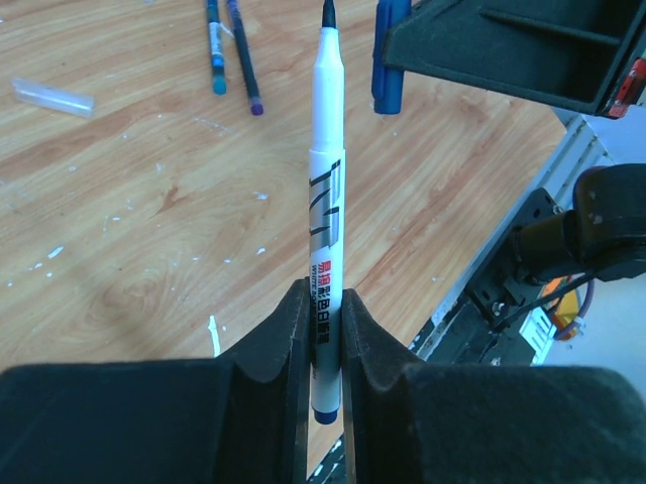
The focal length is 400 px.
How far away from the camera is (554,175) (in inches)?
20.13

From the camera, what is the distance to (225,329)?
0.855 feet

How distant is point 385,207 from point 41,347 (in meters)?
0.27

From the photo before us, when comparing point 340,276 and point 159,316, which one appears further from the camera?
point 159,316

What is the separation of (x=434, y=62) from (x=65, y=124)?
0.762 ft

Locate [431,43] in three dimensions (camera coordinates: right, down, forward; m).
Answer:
(0.036, -0.070, 0.136)

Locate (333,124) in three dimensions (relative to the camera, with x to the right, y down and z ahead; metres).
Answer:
(0.001, -0.031, 0.101)

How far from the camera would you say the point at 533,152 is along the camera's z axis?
501 millimetres

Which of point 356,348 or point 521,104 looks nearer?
point 356,348

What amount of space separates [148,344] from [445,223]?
11.07 inches

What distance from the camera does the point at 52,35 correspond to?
258 mm

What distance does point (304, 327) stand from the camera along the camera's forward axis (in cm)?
10.5

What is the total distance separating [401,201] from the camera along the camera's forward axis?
36.7 centimetres

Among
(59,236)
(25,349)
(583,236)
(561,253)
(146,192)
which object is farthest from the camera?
(561,253)

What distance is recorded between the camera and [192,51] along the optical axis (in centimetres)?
30.5

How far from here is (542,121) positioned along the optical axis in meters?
0.53

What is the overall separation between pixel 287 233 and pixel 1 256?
17.3 centimetres

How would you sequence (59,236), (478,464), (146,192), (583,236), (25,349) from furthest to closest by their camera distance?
(583,236) > (146,192) > (59,236) > (25,349) > (478,464)

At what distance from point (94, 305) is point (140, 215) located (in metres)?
0.06

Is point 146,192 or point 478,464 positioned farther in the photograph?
point 146,192

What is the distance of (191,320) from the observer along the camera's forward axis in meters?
0.25

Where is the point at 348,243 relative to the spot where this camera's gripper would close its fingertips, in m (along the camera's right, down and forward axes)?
(0.017, -0.020, 0.177)

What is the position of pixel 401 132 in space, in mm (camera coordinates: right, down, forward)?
(72, -113, 392)

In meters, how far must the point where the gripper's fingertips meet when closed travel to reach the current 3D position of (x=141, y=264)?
0.15

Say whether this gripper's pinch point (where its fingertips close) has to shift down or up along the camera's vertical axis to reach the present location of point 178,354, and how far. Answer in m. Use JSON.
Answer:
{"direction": "down", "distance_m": 0.049}

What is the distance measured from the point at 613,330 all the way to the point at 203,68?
533 millimetres

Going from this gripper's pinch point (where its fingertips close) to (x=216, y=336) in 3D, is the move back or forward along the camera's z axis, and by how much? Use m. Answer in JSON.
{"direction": "forward", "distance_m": 0.108}
